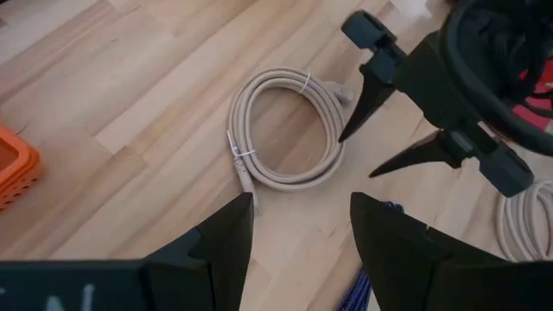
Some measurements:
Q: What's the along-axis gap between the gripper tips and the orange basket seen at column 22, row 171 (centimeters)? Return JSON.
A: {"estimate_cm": 5.7}
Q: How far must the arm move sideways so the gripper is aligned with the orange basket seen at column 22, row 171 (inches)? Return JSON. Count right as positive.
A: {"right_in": -6.5}
